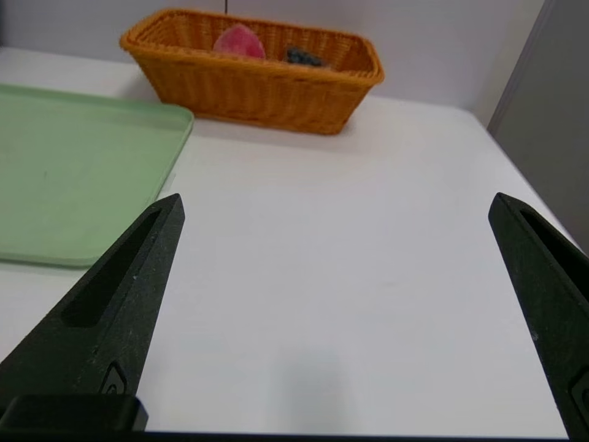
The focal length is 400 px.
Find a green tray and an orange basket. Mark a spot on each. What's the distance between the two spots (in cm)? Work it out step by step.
Green tray: at (40, 164), depth ≈ 36.1 cm
Orange basket: at (269, 93), depth ≈ 44.5 cm
Gap in the image plane ≈ 22.3 cm
Depth gap = 44.5 − 36.1 = 8.4 cm
Distance = √(gap in the image plane² + depth gap²) = √(22.3² + 8.4²) = 23.8 cm
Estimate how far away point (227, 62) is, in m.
0.408
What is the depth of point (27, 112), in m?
0.434
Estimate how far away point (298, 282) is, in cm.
29.8
